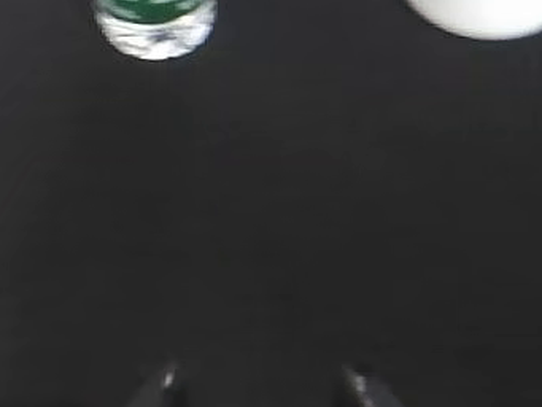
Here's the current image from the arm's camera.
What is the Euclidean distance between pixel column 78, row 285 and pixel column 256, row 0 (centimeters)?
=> 19.2 centimetres
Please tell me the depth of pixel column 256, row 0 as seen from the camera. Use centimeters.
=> 42.3 centimetres
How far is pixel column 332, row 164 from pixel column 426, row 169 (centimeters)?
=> 4.2 centimetres
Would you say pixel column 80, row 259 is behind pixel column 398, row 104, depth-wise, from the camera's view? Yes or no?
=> no
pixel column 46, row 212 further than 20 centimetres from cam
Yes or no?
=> yes
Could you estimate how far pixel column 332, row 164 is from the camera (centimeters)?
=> 35.5 centimetres
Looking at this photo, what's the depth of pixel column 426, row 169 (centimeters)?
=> 35.3 centimetres
